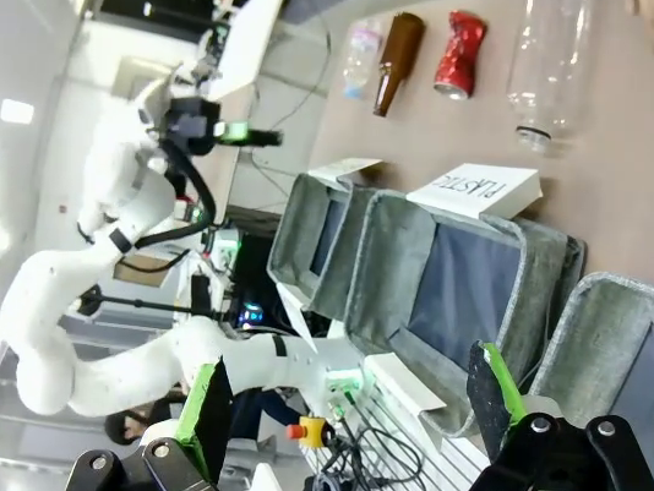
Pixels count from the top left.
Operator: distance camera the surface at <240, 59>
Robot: Roughly 205.7 cm
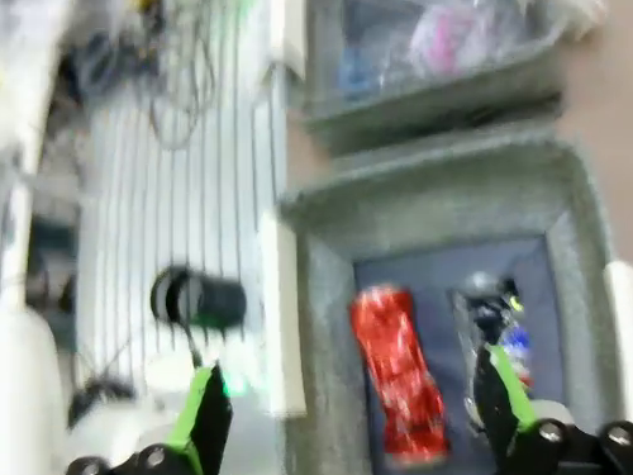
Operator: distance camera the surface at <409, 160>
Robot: Roughly 29.7 cm
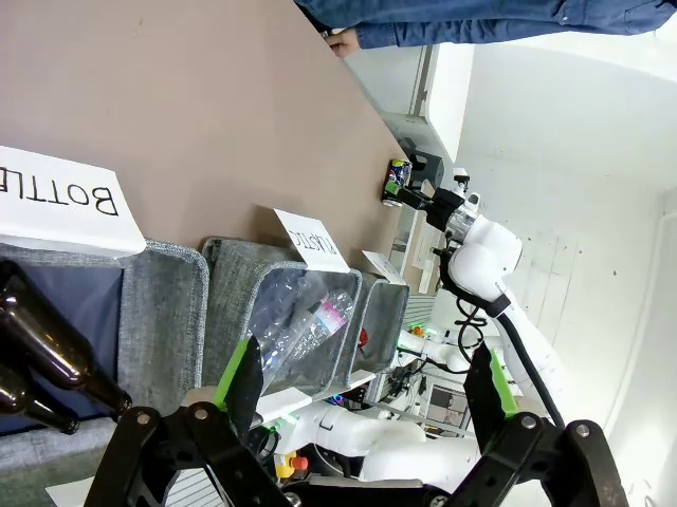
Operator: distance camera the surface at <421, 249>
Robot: Roughly 209.5 cm
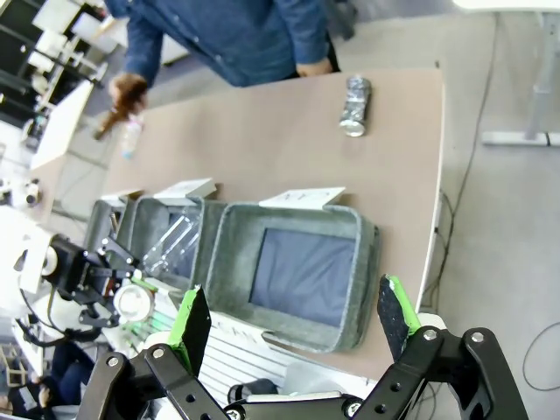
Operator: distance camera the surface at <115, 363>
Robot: Roughly 9.0 cm
